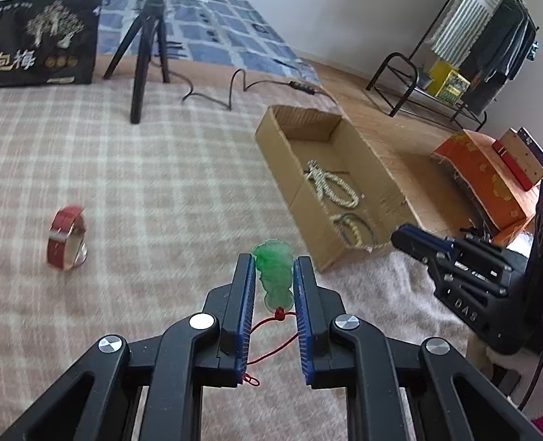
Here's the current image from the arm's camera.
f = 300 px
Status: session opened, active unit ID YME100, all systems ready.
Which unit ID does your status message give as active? The active unit ID is YME100.
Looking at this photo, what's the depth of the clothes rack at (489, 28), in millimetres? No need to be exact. Maybe 1443 mm.
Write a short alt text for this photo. A robot gripper holds a small green object with red cords above a patterned cloth, near an open box of bracelet-like items.
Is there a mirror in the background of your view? Yes, there is a mirror in the background at the upper right.
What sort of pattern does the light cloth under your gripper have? Rows of small brownish motifs
